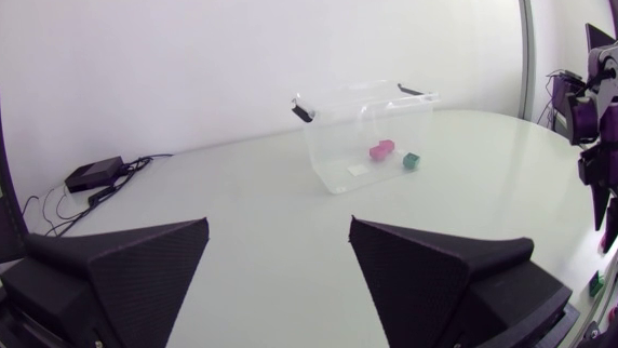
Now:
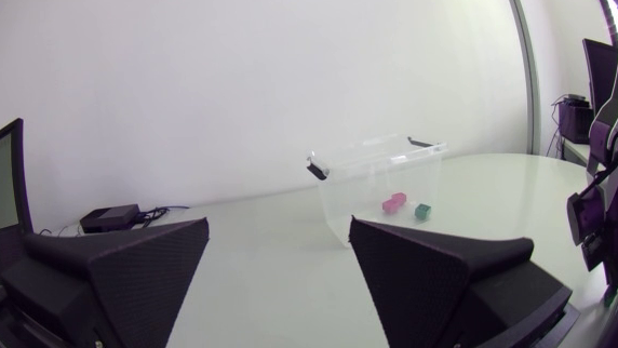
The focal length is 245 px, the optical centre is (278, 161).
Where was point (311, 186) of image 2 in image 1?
[296, 129]
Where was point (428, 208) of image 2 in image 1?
[417, 157]
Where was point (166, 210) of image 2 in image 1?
[150, 159]
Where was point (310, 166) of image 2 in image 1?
[295, 109]
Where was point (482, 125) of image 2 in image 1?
[474, 82]
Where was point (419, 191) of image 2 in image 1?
[408, 140]
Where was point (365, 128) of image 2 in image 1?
[353, 72]
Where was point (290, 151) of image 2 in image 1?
[274, 94]
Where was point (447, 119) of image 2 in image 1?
[439, 70]
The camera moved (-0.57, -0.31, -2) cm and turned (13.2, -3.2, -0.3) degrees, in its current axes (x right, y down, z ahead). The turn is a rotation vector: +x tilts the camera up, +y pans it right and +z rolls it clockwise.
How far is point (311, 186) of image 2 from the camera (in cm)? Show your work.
In image 1: (296, 129)
Lens distortion: small
Without the rotation = (296, 129) rotated by (-13.2, 3.2, 0.3) degrees = (310, 186)
Shift in x = 310 − 311 = -1 px, too small to triangulate
Depth ≈ 85.1 cm
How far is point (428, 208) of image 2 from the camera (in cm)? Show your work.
In image 1: (417, 157)
Lens distortion: too large to triangulate
Depth ≈ 47.3 cm
